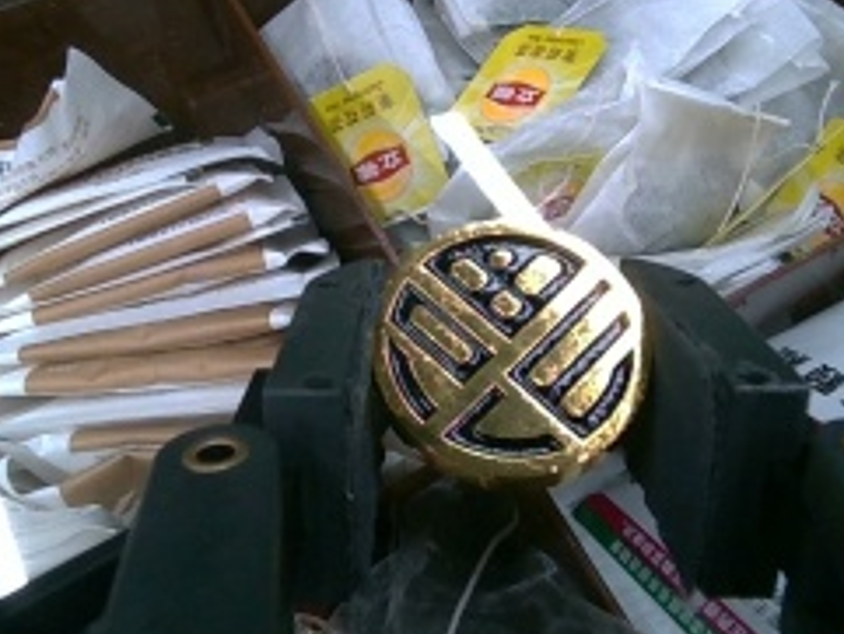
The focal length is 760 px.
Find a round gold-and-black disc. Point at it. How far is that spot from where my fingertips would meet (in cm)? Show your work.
Where the fingertips would meet: pixel (493, 310), depth ≈ 11.2 cm
Round gold-and-black disc: pixel (509, 359), depth ≈ 8.3 cm
Forward = object depth − fingertip depth = 8.3 − 11.2 = -2.9 cm
Right of the fingertips ≈ 0.0 cm
Down from the fingertips ≈ 0.4 cm
Straight-line distance = √(forward² + right² + down²) = √((-2.9)² + 0.0² + 0.4²) = 2.9 cm
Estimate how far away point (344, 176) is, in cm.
14.5
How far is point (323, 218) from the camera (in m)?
0.155
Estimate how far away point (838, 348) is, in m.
0.142
